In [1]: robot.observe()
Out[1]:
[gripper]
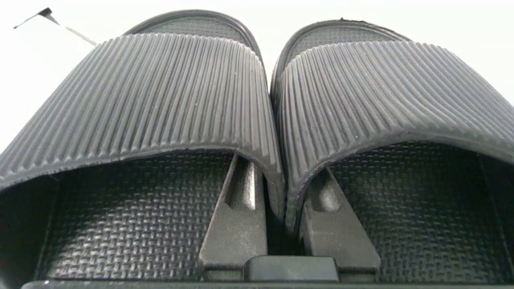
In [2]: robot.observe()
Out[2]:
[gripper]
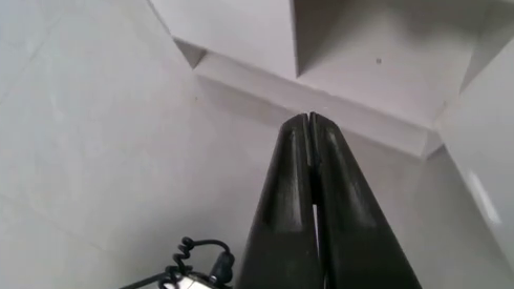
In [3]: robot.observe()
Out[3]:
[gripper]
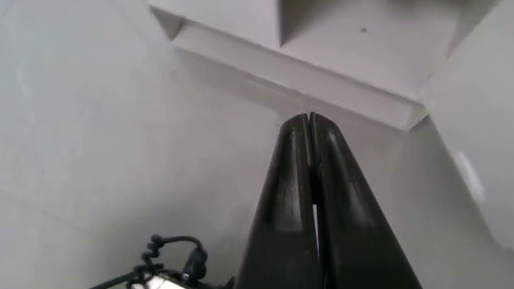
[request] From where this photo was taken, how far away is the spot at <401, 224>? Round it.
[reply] 55 centimeters
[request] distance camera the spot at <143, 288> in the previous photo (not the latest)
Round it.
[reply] 62 centimeters
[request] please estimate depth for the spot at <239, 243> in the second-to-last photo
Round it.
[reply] 61 centimeters
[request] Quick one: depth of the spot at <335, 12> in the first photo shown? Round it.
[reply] 33 centimeters
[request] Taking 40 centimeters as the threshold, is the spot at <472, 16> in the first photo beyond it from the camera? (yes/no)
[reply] no
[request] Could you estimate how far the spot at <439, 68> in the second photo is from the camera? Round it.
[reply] 52 centimeters
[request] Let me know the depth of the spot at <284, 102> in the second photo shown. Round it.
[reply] 67 centimeters
